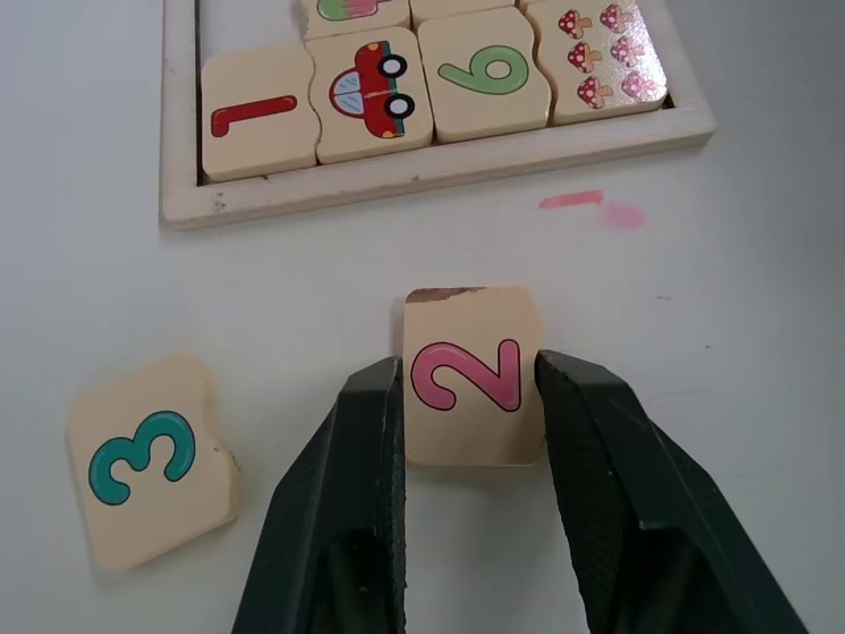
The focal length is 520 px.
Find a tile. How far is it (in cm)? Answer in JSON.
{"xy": [473, 408], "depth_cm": 9.7}
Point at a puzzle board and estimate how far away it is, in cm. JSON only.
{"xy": [194, 204], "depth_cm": 11.8}
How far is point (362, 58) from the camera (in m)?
0.127
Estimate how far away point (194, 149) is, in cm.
12.2
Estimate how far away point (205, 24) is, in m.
0.136
